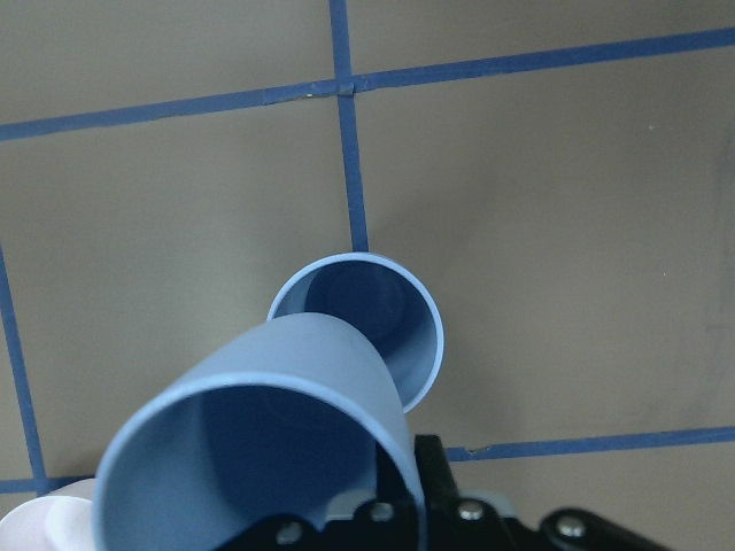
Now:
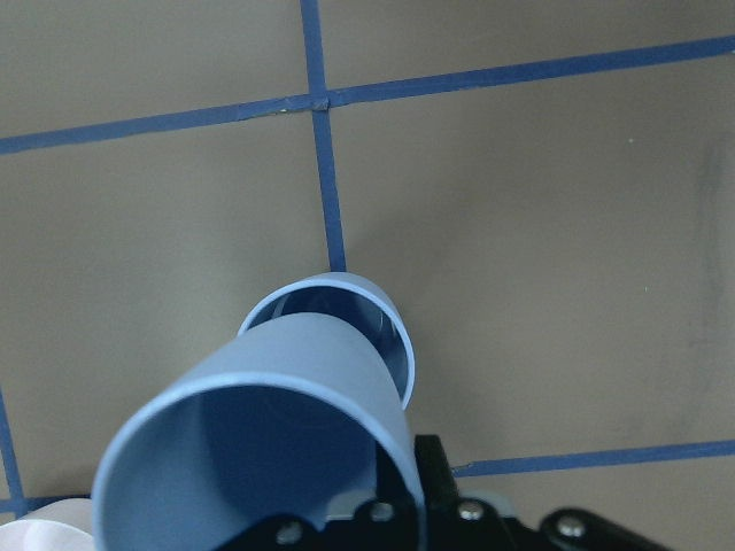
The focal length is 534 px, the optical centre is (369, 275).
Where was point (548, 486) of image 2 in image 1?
[565, 469]
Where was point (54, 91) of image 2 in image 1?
[83, 74]
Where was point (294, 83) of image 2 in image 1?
[321, 68]
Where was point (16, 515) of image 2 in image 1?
[38, 494]
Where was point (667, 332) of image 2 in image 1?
[685, 317]
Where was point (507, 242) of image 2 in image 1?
[527, 227]
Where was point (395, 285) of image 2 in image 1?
[417, 268]
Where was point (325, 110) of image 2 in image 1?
[350, 95]
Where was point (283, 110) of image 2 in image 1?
[309, 95]
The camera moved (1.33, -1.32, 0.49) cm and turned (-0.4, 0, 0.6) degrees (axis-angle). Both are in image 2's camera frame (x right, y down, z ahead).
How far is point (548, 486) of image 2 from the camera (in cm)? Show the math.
Same point in image 1: (565, 469)
Lens distortion: small
Without the rotation = (565, 469) rotated by (0.4, 0, -0.6) degrees = (567, 463)
Disparity in y = 463 − 486 = -23 px
Pixels from centre = 463 − 275 = 188 px
Depth = (focal length × move down − pixels from centre × move ahead) ÷ disparity = (534 × (-1.32) − 188 × 0.49) ÷ (-23) = (-704.88 − 92.12) ÷ (-23) = -797 ÷ (-23) = 34.7 cm
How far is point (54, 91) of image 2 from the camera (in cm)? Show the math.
Same point in image 1: (83, 74)
Lens distortion: small
Without the rotation = (83, 74) rotated by (0.4, 0, -0.6) degrees = (80, 73)
Disparity in x = 80 − 54 = 26 px
Pixels from centre = 80 − 369 = -289 px
Depth = (focal length × move right − pixels from centre × move ahead) ÷ disparity = (534 × 1.33 − (-289) × 0.49) ÷ 26 = (710.22 − (-141.61)) ÷ 26 = 851.83 ÷ 26 = 32.8 cm
